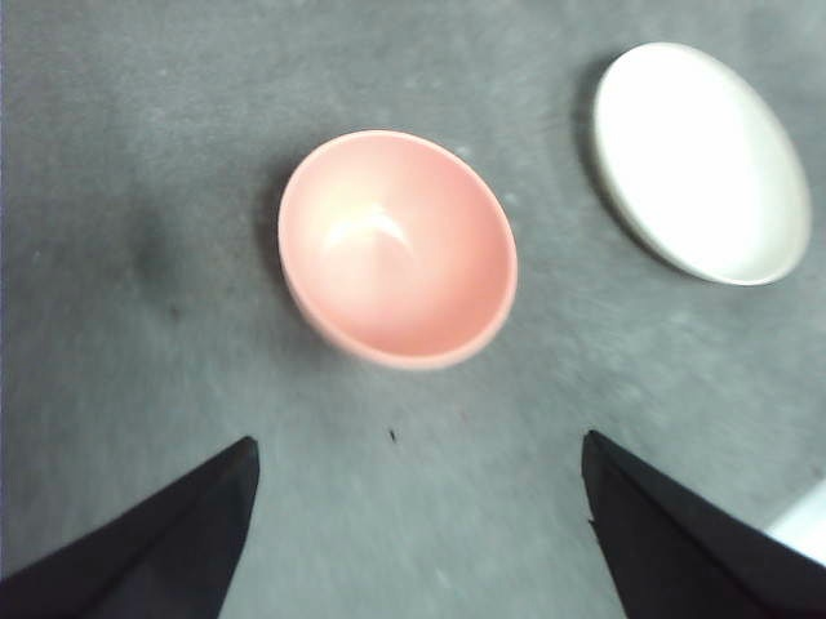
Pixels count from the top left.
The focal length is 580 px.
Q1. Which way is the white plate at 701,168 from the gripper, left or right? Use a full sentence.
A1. Measured against the claw, the white plate at 701,168 lies right.

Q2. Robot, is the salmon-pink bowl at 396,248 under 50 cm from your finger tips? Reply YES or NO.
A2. YES

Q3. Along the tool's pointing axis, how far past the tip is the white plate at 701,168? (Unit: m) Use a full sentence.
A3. Looking down the gripper's axis, the fingertips are behind the white plate at 701,168 by 0.374 m.

